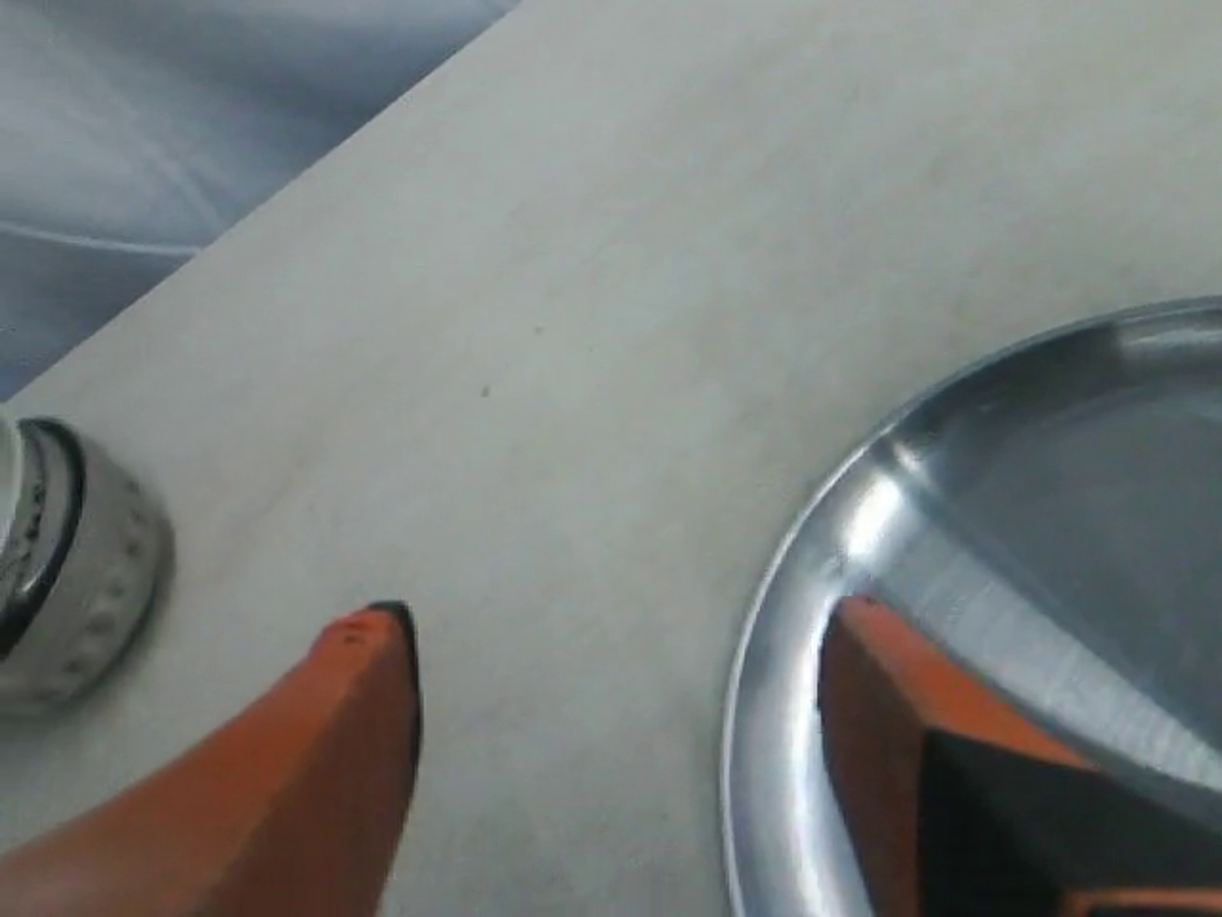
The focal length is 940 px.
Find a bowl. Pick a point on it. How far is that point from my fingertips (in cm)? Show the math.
Where the fingertips would meet: pixel (621, 666), depth ≈ 12.0 cm
Bowl: pixel (69, 564), depth ≈ 36.3 cm
Forward = object depth - fingertip depth = 36.3 - 12.0 = 24.3 cm
Right of the fingertips ≈ -20.7 cm
Down from the fingertips ≈ 2.5 cm
Total distance = sqrt(forward^2 + right^2 + down^2) = sqrt(24.3^2 + (-20.7)^2 + 2.5^2) = 32.0 cm
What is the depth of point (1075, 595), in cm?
25.8
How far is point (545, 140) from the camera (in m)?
0.461
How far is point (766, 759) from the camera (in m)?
0.262
